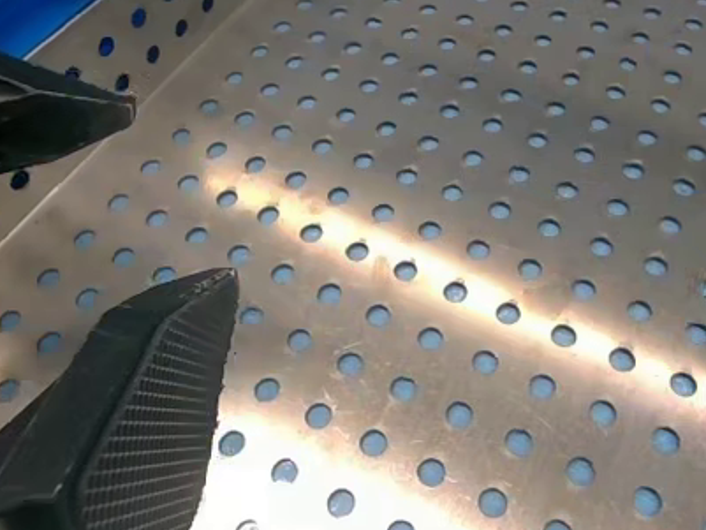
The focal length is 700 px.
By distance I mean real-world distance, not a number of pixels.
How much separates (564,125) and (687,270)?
6.5cm

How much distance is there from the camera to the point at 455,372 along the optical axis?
0.619ft

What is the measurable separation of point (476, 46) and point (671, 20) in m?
0.077

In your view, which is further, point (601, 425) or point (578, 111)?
point (578, 111)

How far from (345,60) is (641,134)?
0.110m

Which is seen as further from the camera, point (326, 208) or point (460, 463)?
point (326, 208)

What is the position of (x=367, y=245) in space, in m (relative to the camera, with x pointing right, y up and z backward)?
(0.004, 0.006, -0.213)

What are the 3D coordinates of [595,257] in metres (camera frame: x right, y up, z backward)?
(0.072, 0.002, -0.204)

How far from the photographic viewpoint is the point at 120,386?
0.069 m

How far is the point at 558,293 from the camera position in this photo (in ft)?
0.651

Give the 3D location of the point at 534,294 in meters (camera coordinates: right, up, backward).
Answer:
(0.052, -0.009, -0.199)

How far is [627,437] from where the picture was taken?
0.573 feet

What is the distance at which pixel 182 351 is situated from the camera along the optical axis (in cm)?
8.1

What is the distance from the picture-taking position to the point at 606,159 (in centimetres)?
22.3

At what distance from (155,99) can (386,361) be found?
135 mm

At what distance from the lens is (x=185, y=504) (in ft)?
0.262

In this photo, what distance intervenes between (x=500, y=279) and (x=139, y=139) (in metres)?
0.134

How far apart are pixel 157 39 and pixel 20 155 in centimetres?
11.5

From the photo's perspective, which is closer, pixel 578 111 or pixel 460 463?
pixel 460 463

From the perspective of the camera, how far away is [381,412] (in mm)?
185

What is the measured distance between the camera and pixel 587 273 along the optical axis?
0.660 feet
